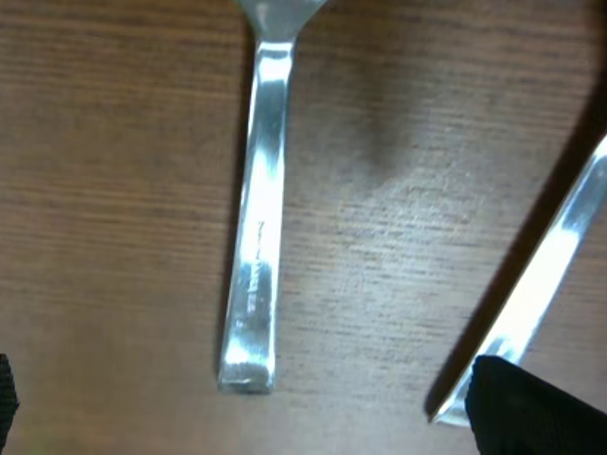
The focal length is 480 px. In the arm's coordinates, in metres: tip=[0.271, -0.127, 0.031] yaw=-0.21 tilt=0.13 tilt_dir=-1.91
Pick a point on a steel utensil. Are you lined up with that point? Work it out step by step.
Steel utensil: pixel (593, 206)
Spot straight below the gripper: (238, 255)
Offset right in the image ~ 0.087 m
Offset up in the image ~ 0.019 m
Image right, in the arm's axes = (cos(yaw), sin(yaw)) = (cos(-0.21), sin(-0.21)) = (0.978, -0.208)
Image up, in the arm's axes = (-sin(yaw), cos(yaw)) = (0.208, 0.978)
Move = offset right * image right + offset up * image up = 0.087 * (0.978, -0.208) + 0.019 * (0.208, 0.978) = (0.089, 0.000) m
Target = tip + move = (0.271, -0.127) + (0.089, 0.000) = (0.360, -0.127) m
Distance to move = sqrt(0.089**2 + 0.000**2) = 0.089 m
Lined up (within 0.02 m)? 0.089 >= 0.02, so no
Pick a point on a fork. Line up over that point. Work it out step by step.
Fork: pixel (262, 206)
Spot straight below the gripper: (238, 255)
Offset right in the image ~ 0.006 m
Offset up in the image ~ 0.016 m
Image right, in the arm's axes = (cos(yaw), sin(yaw)) = (cos(-0.21), sin(-0.21)) = (0.978, -0.208)
Image up, in the arm's axes = (-sin(yaw), cos(yaw)) = (0.208, 0.978)
Move = offset right * image right + offset up * image up = 0.006 * (0.978, -0.208) + 0.016 * (0.208, 0.978) = (0.009, 0.014) m
Target = tip + move = (0.271, -0.127) + (0.009, 0.014) = (0.280, -0.113) m
Distance to move = sqrt(0.009**2 + 0.014**2) = 0.017 m
Lined up before moving (within 0.02 m)? 0.017 < 0.02, so yes
